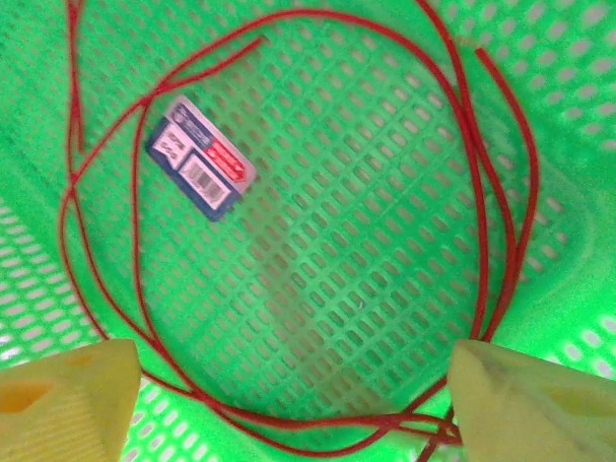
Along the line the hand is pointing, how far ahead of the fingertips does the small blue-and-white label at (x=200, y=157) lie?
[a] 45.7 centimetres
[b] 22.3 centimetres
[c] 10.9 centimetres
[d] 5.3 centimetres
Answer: c
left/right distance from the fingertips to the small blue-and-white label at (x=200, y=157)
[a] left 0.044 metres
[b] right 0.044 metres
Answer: a
